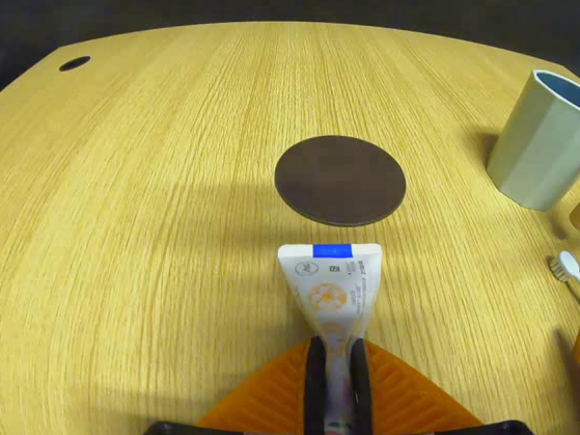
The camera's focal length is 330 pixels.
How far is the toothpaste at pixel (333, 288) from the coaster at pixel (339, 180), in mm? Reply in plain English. Between the toothpaste at pixel (333, 288) and the coaster at pixel (339, 180), the distance is 109mm.
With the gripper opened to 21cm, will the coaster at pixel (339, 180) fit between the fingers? Yes.
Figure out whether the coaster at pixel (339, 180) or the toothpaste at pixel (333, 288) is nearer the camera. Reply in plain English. Comparing the toothpaste at pixel (333, 288) with the coaster at pixel (339, 180), the nearer to the camera is the toothpaste.
